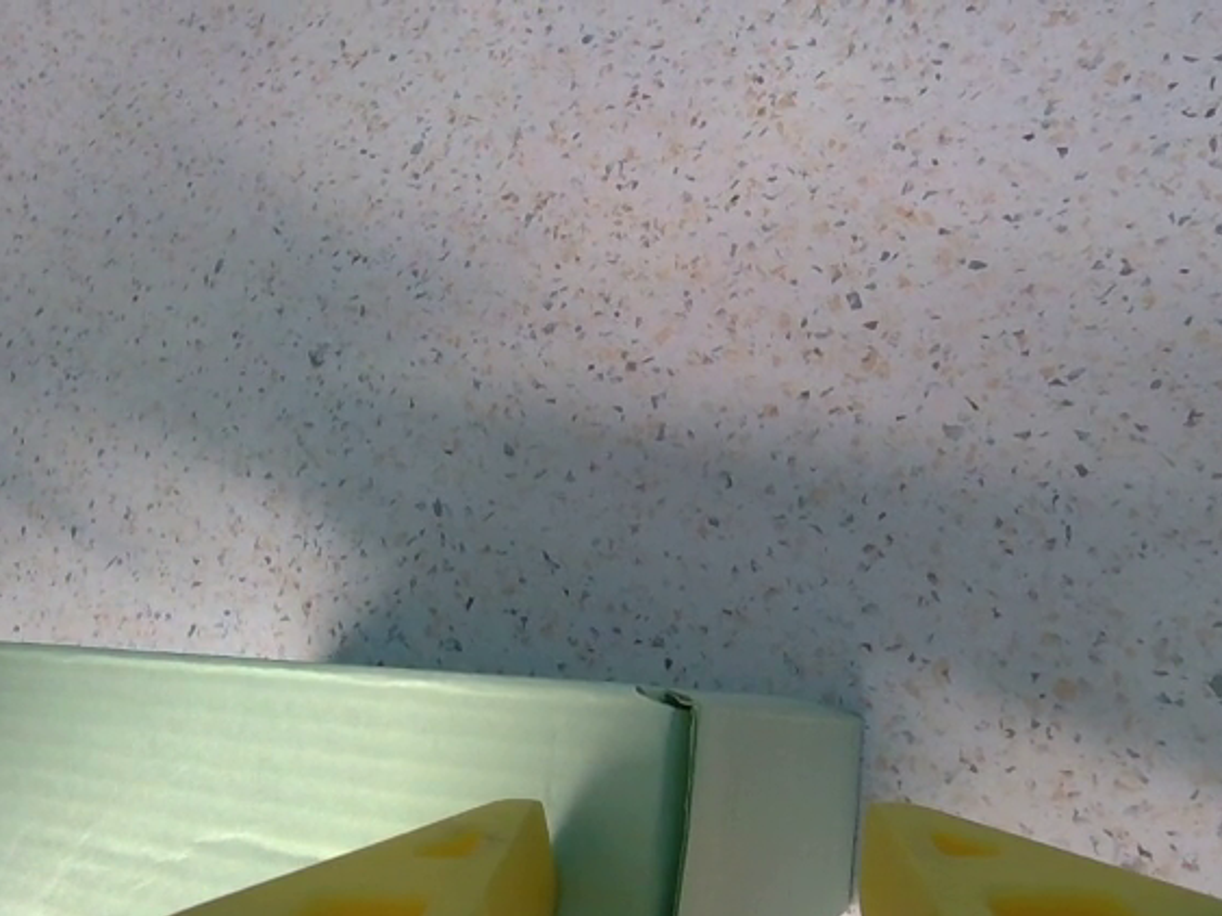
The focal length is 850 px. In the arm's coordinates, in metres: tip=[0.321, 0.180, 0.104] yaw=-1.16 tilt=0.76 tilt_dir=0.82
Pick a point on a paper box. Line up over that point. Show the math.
Paper box: pixel (163, 782)
Where the gripper would land: (715, 841)
Offset right in the image ≈ -0.080 m
Offset up in the image ≈ 0.004 m
Image right, in the arm's axes = (cos(yaw), sin(yaw)) = (cos(-1.16), sin(-1.16)) = (0.399, -0.917)
Image up, in the arm's axes = (-sin(yaw), cos(yaw)) = (0.917, 0.399)
Move = offset right * image right + offset up * image up = -0.080 * (0.399, -0.917) + 0.004 * (0.917, 0.399) = (-0.028, 0.075) m
Goal = tip + move = (0.321, 0.180) + (-0.028, 0.075) = (0.293, 0.255) m
Length of the move = sqrt((-0.028)^2 + 0.075^2) = 0.080 m
Lined up before moving (within 0.02 m)? 0.080 >= 0.02, so no
